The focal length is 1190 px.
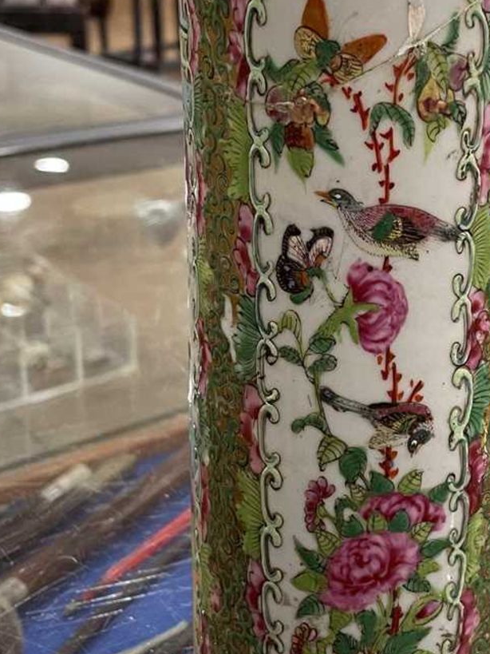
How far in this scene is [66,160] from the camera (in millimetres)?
1314

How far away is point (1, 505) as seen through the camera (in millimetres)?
715

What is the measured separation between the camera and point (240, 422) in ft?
1.35

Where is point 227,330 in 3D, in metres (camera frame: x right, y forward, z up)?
(-0.01, 0.41, 0.00)

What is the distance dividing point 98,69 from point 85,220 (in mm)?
647

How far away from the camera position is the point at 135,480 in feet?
2.41

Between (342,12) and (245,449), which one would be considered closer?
(342,12)

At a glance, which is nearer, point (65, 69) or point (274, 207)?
point (274, 207)

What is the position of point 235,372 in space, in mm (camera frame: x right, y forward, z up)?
(-3, 408, -15)

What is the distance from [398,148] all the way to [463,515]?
13 centimetres

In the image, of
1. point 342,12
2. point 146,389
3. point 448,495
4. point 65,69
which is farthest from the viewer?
point 65,69

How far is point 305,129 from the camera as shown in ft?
1.18

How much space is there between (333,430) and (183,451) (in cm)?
38

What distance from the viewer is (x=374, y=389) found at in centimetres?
38

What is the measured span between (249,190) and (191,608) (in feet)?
0.82

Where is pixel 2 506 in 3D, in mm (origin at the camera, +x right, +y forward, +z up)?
(-138, 713, -102)

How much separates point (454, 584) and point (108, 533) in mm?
302

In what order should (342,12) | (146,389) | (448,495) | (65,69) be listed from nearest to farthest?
(342,12) → (448,495) → (146,389) → (65,69)

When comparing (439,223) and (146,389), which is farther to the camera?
(146,389)

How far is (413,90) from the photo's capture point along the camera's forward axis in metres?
0.35

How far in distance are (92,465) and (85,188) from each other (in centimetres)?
53

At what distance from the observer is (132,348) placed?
0.92 meters

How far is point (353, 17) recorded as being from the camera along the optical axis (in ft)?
1.12
